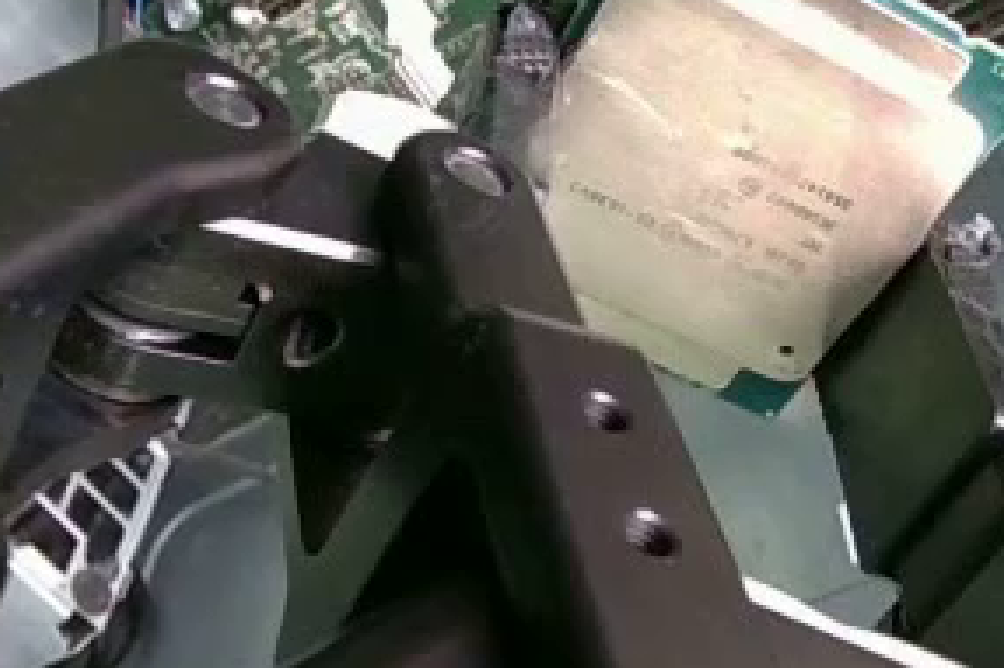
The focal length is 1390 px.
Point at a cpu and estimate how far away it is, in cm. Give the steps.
Location: (750, 159)
Opposite edges: (563, 56), (911, 251)
Size in the image = √((911 - 563)² + (251 - 56)²) = 399 px
Actual size ≈ 4.3 cm
Depth = focal length · actual size / size in the image = 1390 · 4.3 / 399 = 15.0 cm
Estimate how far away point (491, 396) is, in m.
0.088
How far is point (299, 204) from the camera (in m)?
0.110
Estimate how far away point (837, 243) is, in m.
0.150
